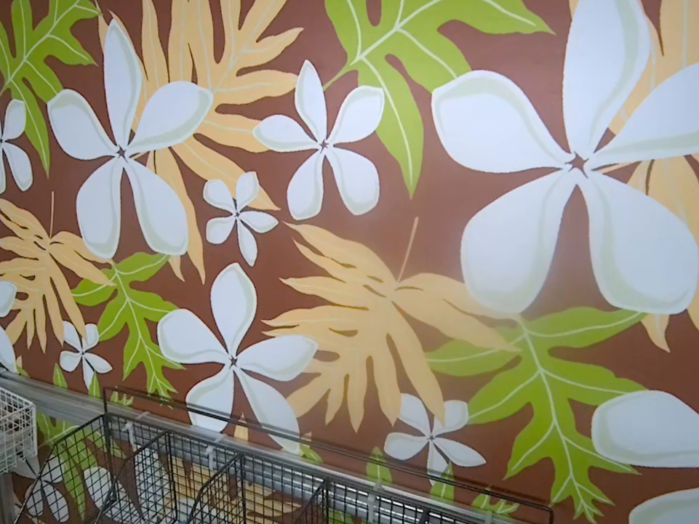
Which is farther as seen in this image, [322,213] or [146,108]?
[146,108]

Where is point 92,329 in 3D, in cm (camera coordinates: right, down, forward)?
(-36.1, 8.9, 66.6)

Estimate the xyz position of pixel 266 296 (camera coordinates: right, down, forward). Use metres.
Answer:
(-0.095, 0.037, 0.550)

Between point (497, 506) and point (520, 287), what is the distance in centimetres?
21.5

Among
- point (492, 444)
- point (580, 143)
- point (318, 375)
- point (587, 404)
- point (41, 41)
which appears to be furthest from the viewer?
point (41, 41)

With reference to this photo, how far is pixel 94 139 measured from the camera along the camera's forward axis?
0.603 m

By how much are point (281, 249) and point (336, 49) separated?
0.195 meters

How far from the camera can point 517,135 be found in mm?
432

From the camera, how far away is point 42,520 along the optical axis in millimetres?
788

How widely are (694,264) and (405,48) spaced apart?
0.292m

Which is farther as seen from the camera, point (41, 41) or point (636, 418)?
point (41, 41)

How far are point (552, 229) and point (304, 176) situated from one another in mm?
240

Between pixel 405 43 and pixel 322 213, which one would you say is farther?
pixel 322 213

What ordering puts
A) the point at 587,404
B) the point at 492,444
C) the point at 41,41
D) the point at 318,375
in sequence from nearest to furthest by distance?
the point at 587,404
the point at 492,444
the point at 318,375
the point at 41,41

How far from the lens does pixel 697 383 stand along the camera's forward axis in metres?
0.416

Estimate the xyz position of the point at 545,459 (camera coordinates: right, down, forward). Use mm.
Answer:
(186, 177, 471)

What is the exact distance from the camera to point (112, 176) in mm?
602

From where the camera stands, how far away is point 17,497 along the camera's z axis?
80.2 centimetres

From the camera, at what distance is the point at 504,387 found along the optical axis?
1.552ft

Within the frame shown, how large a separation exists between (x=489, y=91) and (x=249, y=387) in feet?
1.302

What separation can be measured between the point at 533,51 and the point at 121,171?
0.472m

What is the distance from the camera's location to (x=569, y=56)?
0.410 m

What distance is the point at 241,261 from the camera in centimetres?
55.4
